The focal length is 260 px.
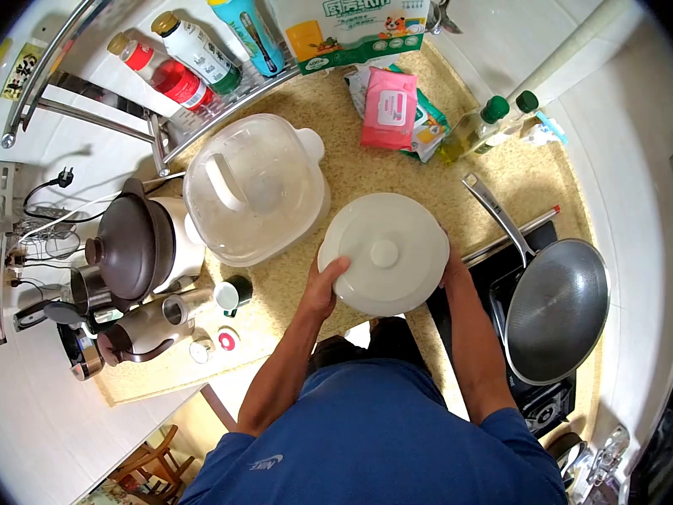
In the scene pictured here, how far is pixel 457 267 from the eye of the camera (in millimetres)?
456

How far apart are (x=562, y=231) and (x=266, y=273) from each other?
786 mm

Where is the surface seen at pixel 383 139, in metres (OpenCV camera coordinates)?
(0.098, -0.237, 0.504)

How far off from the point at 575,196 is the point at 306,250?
2.449 feet

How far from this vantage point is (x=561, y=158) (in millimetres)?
464

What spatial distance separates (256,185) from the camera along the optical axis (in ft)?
1.428

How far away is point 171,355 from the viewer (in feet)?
2.231

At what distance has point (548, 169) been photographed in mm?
498

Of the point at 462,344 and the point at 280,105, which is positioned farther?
the point at 280,105

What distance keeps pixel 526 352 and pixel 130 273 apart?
0.921 meters

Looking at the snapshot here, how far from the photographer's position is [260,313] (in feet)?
2.051

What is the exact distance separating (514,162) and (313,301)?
0.581 metres

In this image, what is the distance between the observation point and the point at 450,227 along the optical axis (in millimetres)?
544

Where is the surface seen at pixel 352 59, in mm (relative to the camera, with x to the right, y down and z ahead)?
(24, -284, 303)

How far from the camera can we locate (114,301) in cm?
45.6

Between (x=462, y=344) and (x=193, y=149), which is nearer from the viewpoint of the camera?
(x=462, y=344)

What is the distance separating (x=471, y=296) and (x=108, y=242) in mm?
720

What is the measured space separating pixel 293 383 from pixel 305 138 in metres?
0.418

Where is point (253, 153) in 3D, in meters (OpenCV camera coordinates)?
(-0.150, -0.181, 0.433)

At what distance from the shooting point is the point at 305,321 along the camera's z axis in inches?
16.56

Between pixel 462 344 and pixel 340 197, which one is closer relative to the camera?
pixel 462 344
